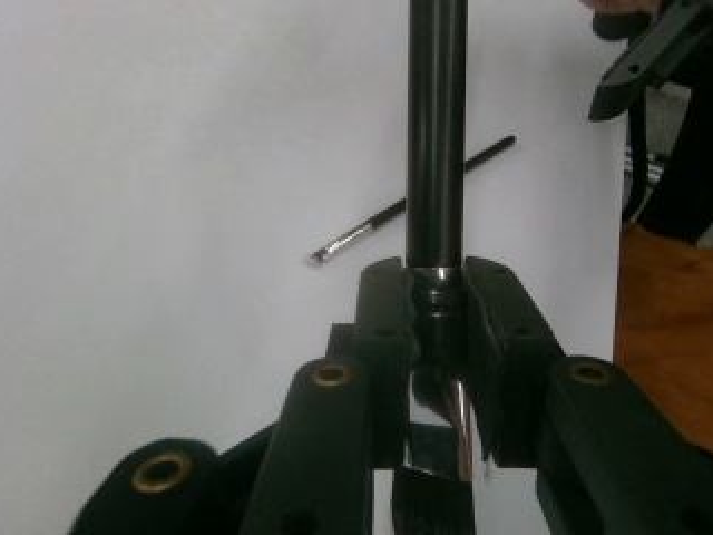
Measured from the camera, the brush at pixel 435,134 is eight centimetres away.
The spot at pixel 442,507 is at a depth of nine centimetres.
A string stretched from the brush at pixel 435,134 to the spot at pixel 203,85 would measure twenty-four centimetres.
The spot at pixel 404,417 and the spot at pixel 145,313 sit about seventeen centimetres from each other.
Of the spot at pixel 558,279 and the spot at pixel 145,313, the one nearer the lens is the spot at pixel 145,313.
From the lens, the spot at pixel 203,85 is about twenty-eight centimetres away.
A string stretched from the spot at pixel 558,279 to the spot at pixel 442,507 would measure nineteen centimetres.
Looking at the spot at pixel 348,304 and the spot at pixel 404,417, what sits nearer the lens is the spot at pixel 404,417.
